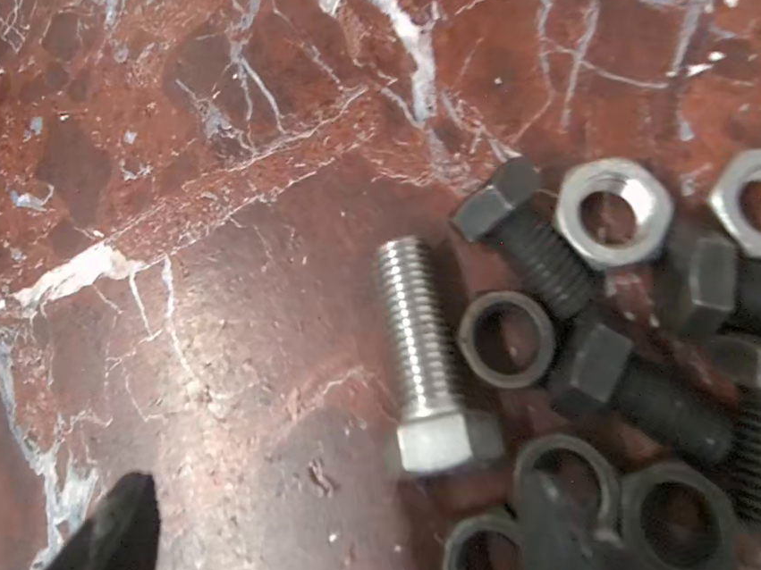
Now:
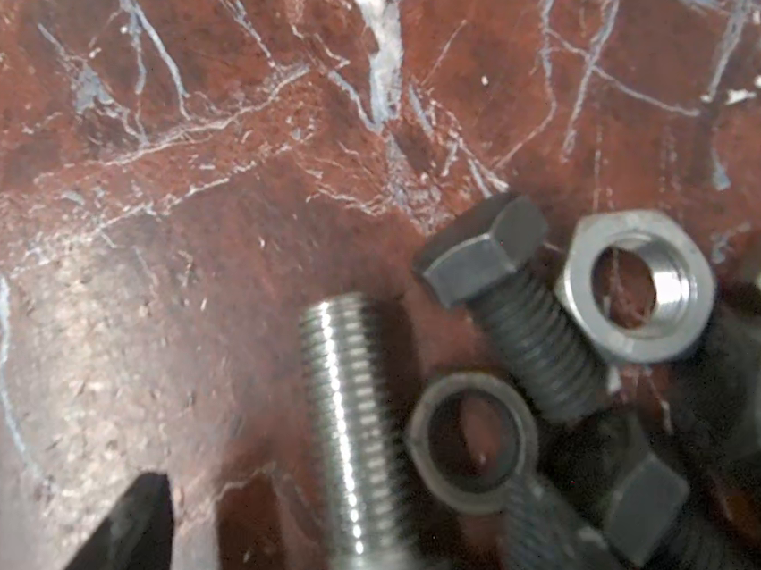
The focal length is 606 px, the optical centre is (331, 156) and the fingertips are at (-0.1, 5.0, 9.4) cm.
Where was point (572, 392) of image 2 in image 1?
[570, 293]
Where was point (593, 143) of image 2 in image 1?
[584, 117]
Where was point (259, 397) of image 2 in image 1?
[348, 320]
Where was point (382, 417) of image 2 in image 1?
[434, 316]
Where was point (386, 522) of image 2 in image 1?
[441, 382]
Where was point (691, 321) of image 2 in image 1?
[654, 232]
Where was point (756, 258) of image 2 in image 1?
[708, 186]
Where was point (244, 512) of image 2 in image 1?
[344, 401]
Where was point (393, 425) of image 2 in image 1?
[444, 324]
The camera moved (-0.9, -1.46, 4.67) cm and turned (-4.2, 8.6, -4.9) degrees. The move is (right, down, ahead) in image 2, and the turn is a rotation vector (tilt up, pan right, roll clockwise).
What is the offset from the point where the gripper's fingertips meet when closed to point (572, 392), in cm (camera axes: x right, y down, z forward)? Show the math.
Match in image 1: (570, 293)
Lens distortion: small
With the camera's turn undone = (570, 293) rotated by (4.2, -8.6, 4.9) degrees = (458, 257)
Shift in y = 257 - 392 = -135 px
Pixels from centre = 257 - 156 = 101 px
Depth = (focal length * move down - pixels from centre * move ahead) / shift = (606 * (-1.46) - 101 * 4.67) / (-135) = (-884.76 - 471.67) / (-135) = -1356.43 / (-135) = 10.0 cm
Right of the camera: about 4.0 cm
Down from the camera: about 3.7 cm
Offset = (right, down, depth) - fingertips = (4.0, 3.7, 10.0) - (-0.1, 5.0, 9.4) = (4.1, -1.3, 0.6) cm
Would the fingertips close on that exact spot? maybe
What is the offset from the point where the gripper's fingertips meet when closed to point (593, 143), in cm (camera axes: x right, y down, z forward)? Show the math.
Match in image 1: (584, 117)
Lens distortion: small
With the camera's turn undone = (584, 117) rotated by (4.2, -8.6, 4.9) degrees = (488, 92)
Shift in x = 488 - 593 = -105 px
Pixels from centre = 488 - 331 = 157 px
Depth = (focal length * move right - pixels from centre * move ahead) / shift = (606 * (-0.9) - 157 * 4.67) / (-105) = (-545.4 - 733.19) / (-105) = -1278.59 / (-105) = 12.2 cm
Right of the camera = (x - centre x) * depth / focal length = (593 - 331) * 12.2 / 606 = 5.3 cm
Down from the camera = (y - centre y) * depth / focal length = (143 - 156) * 12.2 / 606 = -0.3 cm
Offset = (right, down, depth) - fingertips = (5.3, -0.3, 12.2) - (-0.1, 5.0, 9.4) = (5.4, -5.3, 2.8) cm
Would the fingertips close on that exact spot? no
